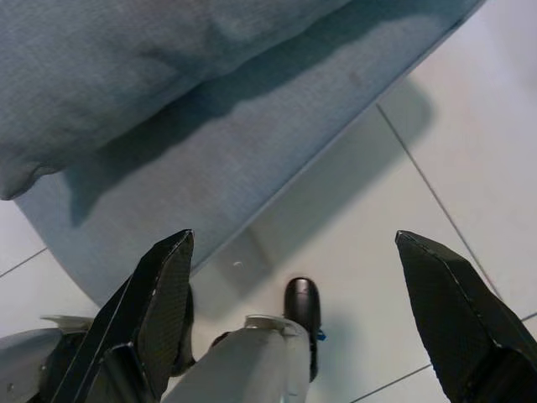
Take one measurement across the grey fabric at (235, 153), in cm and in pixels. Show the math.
Actual span ~ 40.7 cm
Edge pixels: (57, 258), (460, 22)
Span in the image = sqrt((460 - 57)**2 + (258 - 22)**2) = 467 px
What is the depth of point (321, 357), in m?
0.629
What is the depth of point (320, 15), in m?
0.255
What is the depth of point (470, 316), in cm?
7.4
